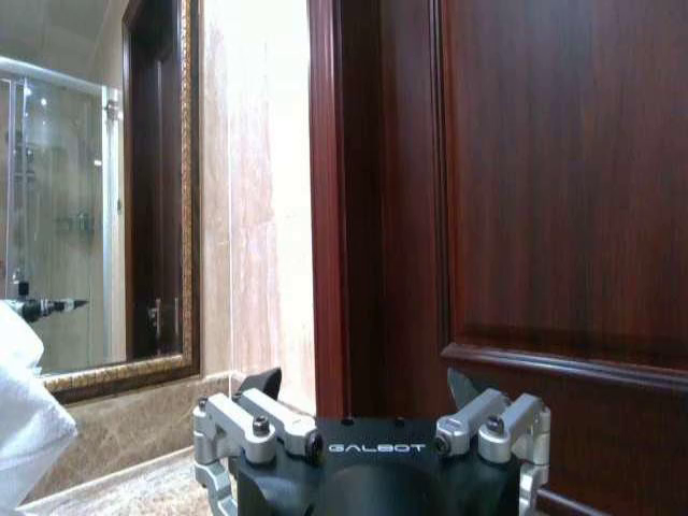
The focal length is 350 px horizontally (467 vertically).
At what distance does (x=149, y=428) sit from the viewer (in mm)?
748

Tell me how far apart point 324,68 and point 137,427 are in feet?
2.18

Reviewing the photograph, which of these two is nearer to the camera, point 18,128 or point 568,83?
point 568,83

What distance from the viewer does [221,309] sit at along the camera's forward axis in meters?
0.88

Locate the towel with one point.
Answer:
[22,426]

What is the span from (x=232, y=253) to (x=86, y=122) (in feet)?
3.71

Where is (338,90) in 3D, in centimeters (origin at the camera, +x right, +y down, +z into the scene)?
(-1.1, -22.2, 59.7)

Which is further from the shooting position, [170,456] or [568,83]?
[170,456]

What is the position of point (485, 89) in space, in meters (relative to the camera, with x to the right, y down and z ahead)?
(0.209, -0.192, 0.512)

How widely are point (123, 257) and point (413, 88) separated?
62.08 inches

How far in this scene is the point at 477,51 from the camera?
20.48 inches

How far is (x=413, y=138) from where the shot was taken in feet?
1.98

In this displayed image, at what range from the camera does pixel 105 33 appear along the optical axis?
1.56 m

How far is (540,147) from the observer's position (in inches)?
17.99

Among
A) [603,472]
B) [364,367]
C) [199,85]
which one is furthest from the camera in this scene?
[199,85]

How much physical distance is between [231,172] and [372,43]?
44.6cm

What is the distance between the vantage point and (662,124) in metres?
0.37

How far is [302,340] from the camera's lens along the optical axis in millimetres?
673
